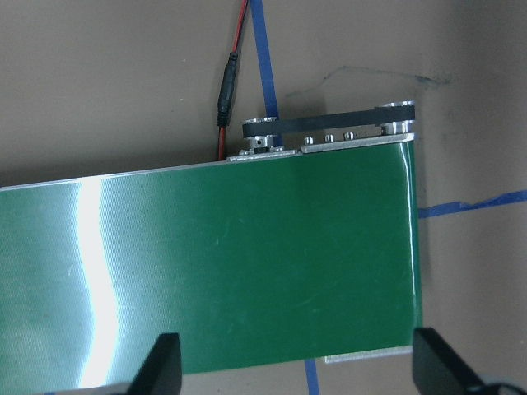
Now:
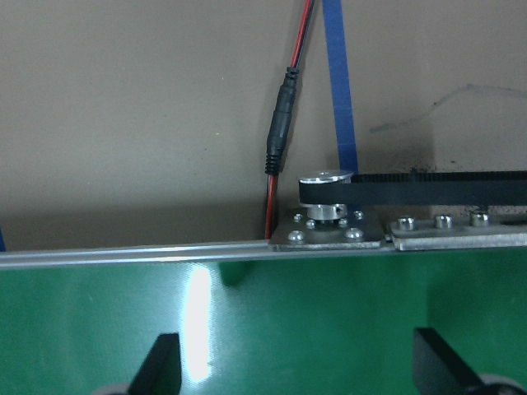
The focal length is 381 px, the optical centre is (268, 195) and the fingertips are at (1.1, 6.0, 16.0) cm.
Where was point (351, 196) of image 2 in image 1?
[276, 128]
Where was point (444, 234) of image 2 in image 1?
[329, 142]
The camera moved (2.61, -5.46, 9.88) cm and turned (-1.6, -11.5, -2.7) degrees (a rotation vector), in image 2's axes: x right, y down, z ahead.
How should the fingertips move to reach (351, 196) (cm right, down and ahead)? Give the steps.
In image 1: (276, 128)
Lens distortion: small
Corrected for the turn = (276, 128) rotated by (1.6, 11.5, 2.7) degrees = (358, 117)
Shift in y = 117 - 196 = -79 px
Pixels from centre = 117 - 195 = -78 px
Depth = (focal length × move down - pixels from centre × move ahead) / shift = (381 × (-5.46) - (-78) × 9.88) / (-79) = (-2080.26 - (-770.64)) / (-79) = -1309.62 / (-79) = 16.6 cm
Right of the camera = (x - centre x) × depth / focal length = (351 - 268) × 16.6 / 381 = 3.6 cm
Down from the camera = (y - centre y) × depth / focal length = (196 - 195) × 16.6 / 381 = 0.0 cm
From the fingertips = (right, down, depth) - fingertips = (3.6, 0.0, 16.6) - (1.1, 6.0, 16.0) = (2.5, -6.0, 0.6) cm
Between the fingers? no
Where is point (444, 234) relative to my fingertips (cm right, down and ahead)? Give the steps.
In image 1: (329, 142)
Lens distortion: small
Corrected for the turn = (329, 142) rotated by (1.6, 11.5, 2.7) degrees = (415, 133)
Shift in y = 133 - 234 = -101 px
Pixels from centre = 133 - 195 = -62 px
Depth = (focal length × move down - pixels from centre × move ahead) / shift = (381 × (-5.46) - (-62) × 9.88) / (-101) = (-2080.26 - (-612.56)) / (-101) = -1467.7 / (-101) = 14.5 cm
Right of the camera = (x - centre x) × depth / focal length = (444 - 268) × 14.5 / 381 = 6.7 cm
Down from the camera = (y - centre y) × depth / focal length = (234 - 195) × 14.5 / 381 = 1.5 cm
From the fingertips = (right, down, depth) - fingertips = (6.7, 1.5, 14.5) - (1.1, 6.0, 16.0) = (5.6, -4.5, -1.5) cm
Between the fingers? no
